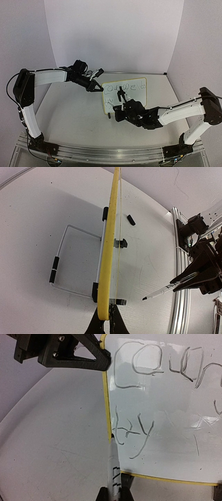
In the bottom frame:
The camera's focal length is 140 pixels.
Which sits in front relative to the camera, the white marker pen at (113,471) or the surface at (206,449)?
That would be the white marker pen at (113,471).
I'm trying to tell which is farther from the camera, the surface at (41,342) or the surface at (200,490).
The surface at (200,490) is farther.
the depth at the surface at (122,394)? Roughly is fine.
I'd say 16 centimeters.
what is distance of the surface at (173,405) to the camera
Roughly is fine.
Depth: 14 centimeters.
